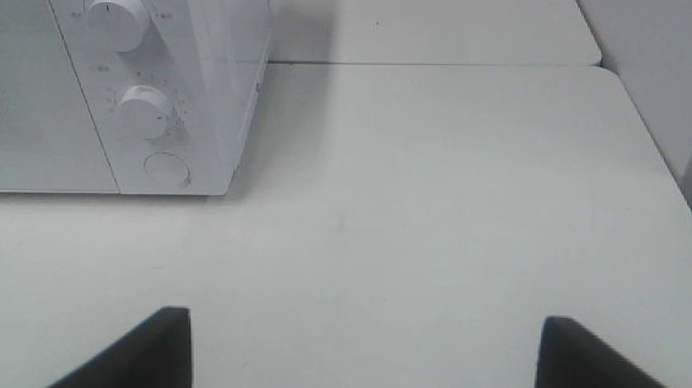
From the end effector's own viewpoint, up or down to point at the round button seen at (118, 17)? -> Up from the camera's view.
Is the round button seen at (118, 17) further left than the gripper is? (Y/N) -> Y
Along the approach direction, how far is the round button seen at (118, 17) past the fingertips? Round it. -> About 32 cm.
